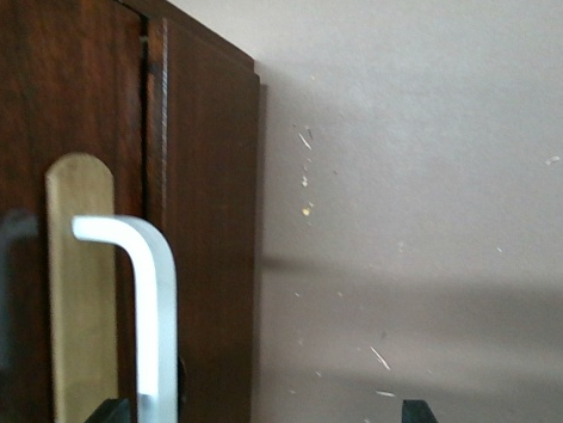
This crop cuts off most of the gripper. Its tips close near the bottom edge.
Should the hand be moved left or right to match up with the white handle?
Left, I think.

